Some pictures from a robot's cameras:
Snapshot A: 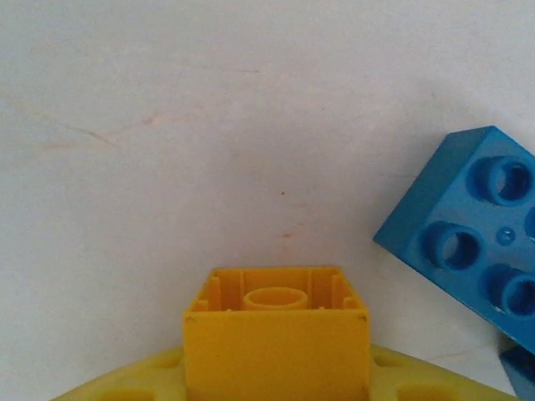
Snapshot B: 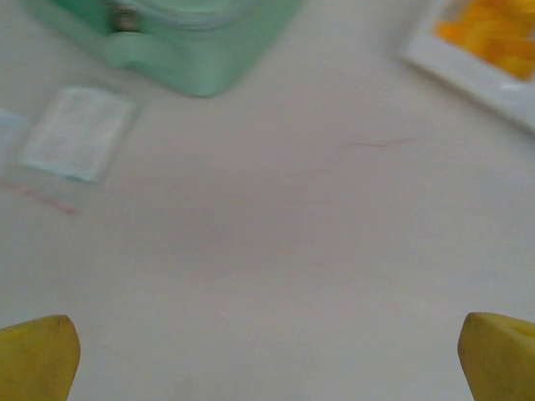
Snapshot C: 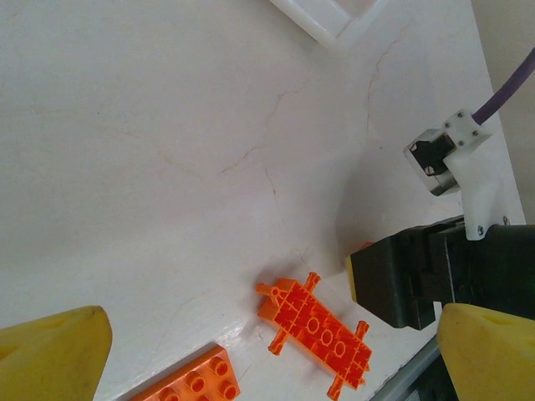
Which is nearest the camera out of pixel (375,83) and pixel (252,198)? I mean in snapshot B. pixel (252,198)
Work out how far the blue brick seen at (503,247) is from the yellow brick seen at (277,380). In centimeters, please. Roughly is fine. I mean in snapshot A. 5 centimeters
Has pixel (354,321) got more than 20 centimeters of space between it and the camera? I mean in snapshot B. yep
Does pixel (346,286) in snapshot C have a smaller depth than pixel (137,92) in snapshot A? nope
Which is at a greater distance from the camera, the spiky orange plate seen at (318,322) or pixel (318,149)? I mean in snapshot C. pixel (318,149)
